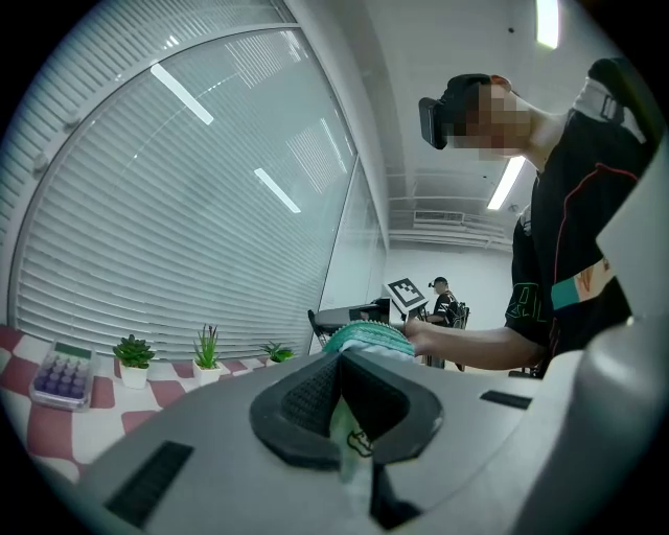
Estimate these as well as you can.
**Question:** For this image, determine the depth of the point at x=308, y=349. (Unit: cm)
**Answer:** 81.6

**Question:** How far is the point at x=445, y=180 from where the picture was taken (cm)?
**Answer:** 204.4

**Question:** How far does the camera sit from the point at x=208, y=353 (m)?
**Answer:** 0.249

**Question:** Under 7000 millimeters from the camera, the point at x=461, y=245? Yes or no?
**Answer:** yes

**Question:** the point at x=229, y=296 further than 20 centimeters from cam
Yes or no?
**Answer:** yes

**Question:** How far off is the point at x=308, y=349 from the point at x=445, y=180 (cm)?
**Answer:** 295.6

